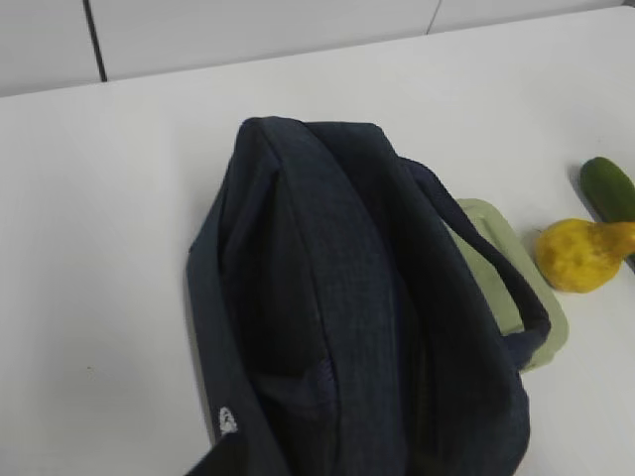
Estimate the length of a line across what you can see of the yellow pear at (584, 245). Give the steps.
Real size ≈ 6.7 cm
Edge pixels: (584, 220), (584, 292)
Size in the image = 292 - 220 = 72 px
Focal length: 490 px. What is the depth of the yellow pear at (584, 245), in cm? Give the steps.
Depth = focal length × real size / size in the image = 490 × 6.7 / 72 = 45.6 cm
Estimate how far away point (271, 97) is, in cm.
51.3
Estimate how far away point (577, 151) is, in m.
0.562
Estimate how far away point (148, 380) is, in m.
0.367
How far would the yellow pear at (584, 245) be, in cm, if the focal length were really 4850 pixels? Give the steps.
Depth = focal length × real size / size in the image = 4850 × 6.7 / 72 = 451.3 cm
